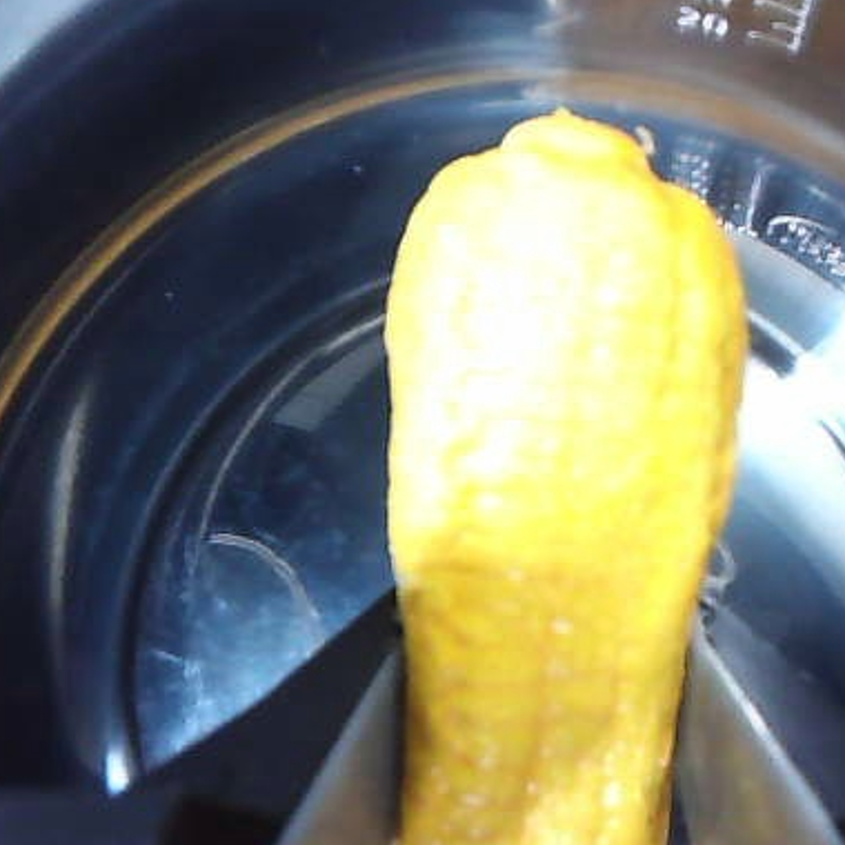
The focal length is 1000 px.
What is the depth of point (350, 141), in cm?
14.8
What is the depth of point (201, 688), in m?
0.176
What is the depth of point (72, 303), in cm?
14.6
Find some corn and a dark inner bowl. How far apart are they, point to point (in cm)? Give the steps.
Corn: pixel (550, 554), depth ~ 10.0 cm
Dark inner bowl: pixel (116, 463), depth ~ 16.4 cm
Difference in the image plane ~ 7.1 cm
Depth difference = 16.4 - 10.0 = 6.4 cm
Straight-line distance = sqrt(difference in the image plane**2 + depth difference**2) = sqrt(7.1**2 + 6.4**2) = 9.6 cm
